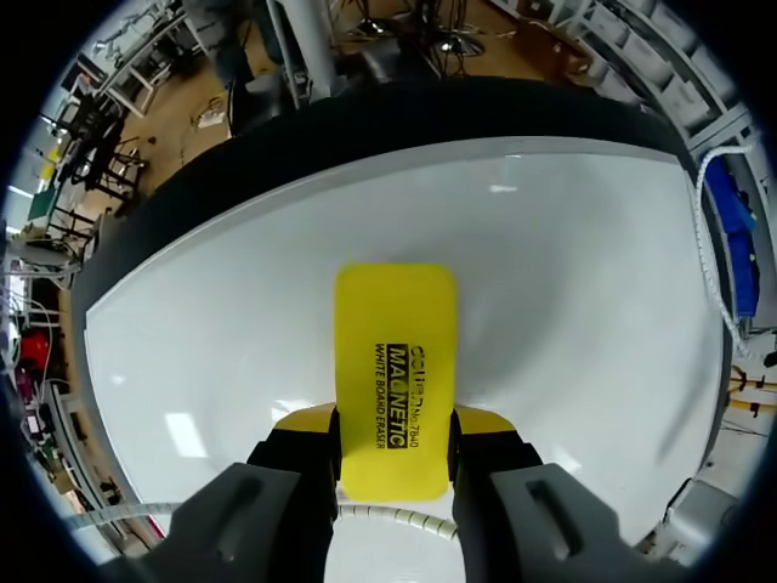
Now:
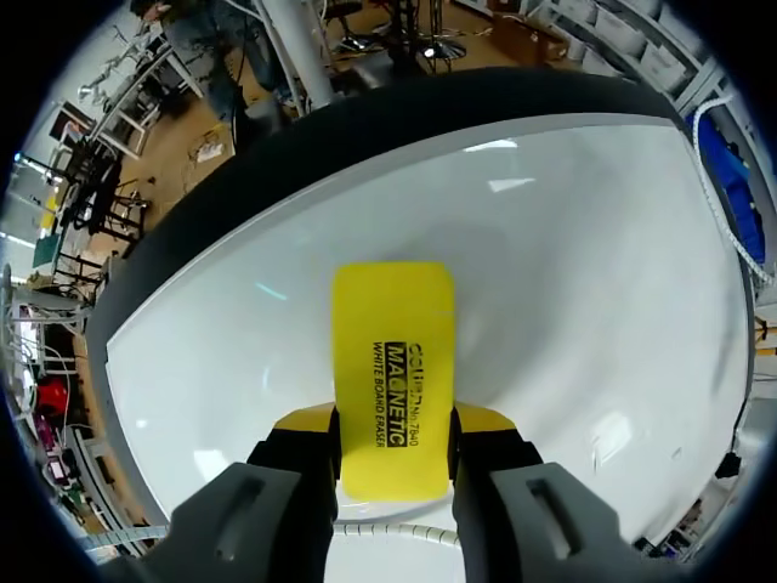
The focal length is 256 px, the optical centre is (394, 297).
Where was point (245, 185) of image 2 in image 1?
[198, 192]
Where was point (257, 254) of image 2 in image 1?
[197, 262]
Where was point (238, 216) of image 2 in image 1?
[188, 223]
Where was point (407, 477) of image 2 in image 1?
moved
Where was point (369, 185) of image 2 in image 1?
[289, 209]
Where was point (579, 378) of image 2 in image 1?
hidden
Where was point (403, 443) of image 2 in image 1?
moved
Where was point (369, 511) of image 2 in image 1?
hidden
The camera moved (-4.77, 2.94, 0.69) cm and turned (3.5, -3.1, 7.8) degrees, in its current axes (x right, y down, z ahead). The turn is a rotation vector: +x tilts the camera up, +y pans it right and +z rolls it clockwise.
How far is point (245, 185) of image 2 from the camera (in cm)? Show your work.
Same point in image 1: (198, 192)
Lens distortion: too large to triangulate
Depth by eye: about 15.2 cm
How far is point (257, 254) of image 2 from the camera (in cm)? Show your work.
Same point in image 1: (197, 262)
Lens distortion: too large to triangulate
Depth by eye: about 14.2 cm
